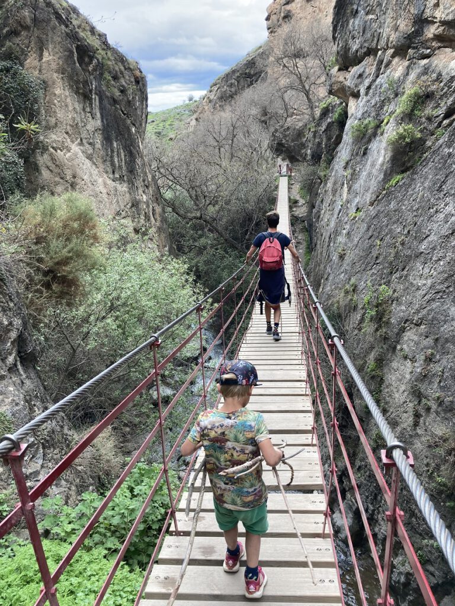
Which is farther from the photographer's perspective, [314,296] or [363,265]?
[363,265]

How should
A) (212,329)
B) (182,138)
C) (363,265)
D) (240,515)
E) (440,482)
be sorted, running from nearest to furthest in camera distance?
(240,515) < (440,482) < (363,265) < (212,329) < (182,138)

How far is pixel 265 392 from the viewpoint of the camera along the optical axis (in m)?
4.34

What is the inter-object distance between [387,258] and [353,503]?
166 inches

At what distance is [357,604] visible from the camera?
5.53 meters

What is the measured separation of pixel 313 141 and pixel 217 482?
18.7 m

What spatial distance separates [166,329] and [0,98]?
10311 mm

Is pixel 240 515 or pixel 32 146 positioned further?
pixel 32 146

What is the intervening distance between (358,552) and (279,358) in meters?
3.66

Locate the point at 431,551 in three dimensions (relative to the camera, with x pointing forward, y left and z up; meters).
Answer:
(4.30, -2.28, -2.79)

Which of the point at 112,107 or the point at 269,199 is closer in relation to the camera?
the point at 112,107

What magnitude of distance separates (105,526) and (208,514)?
141 centimetres

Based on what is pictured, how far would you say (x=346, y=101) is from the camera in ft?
41.0

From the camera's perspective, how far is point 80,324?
7.37 m

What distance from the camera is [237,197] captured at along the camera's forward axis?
18.6 meters

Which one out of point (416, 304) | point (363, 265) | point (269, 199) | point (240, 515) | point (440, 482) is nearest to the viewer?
point (240, 515)

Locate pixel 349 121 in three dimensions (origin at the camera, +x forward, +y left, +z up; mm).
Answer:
(11461, -3651, 5419)

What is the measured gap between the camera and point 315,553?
7.26ft

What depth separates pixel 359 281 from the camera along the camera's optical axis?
25.1 ft

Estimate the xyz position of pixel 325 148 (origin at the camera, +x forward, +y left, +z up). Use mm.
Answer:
(14766, -3770, 5934)

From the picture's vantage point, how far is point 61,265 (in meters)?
7.15

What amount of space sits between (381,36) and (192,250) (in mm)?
10960

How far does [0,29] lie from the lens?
33.0 ft
